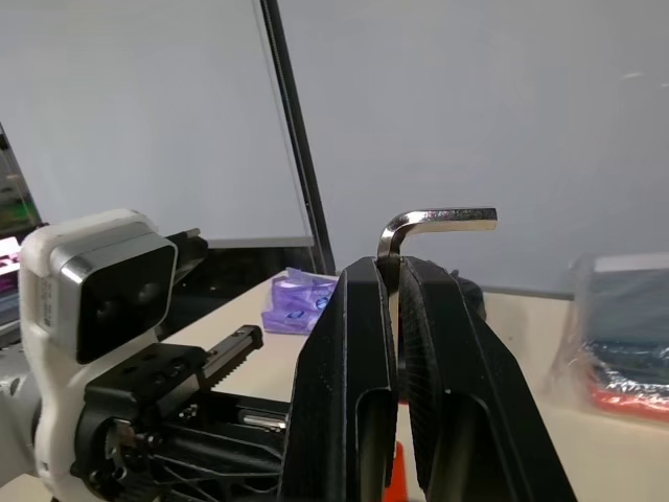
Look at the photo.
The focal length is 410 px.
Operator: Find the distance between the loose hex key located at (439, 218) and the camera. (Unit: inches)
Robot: 3.8 inches
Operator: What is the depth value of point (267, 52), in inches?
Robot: 33.4 inches
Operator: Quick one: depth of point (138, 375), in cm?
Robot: 14.7 centimeters
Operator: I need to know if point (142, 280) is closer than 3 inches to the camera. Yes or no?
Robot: no
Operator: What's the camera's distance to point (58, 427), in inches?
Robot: 5.5 inches
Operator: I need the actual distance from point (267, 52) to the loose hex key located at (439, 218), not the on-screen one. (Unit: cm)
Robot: 86.7 centimeters
